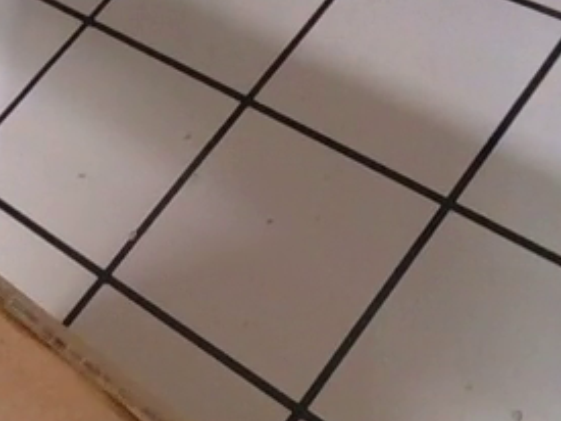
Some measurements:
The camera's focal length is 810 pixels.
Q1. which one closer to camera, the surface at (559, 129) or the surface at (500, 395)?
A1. The surface at (500, 395).

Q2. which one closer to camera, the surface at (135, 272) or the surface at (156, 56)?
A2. The surface at (135, 272).

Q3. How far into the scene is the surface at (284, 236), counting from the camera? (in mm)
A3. 327 millimetres.

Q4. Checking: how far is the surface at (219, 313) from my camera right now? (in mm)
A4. 315 millimetres.

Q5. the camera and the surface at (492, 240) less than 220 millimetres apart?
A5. No.

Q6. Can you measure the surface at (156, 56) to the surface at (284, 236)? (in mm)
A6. 116 millimetres.

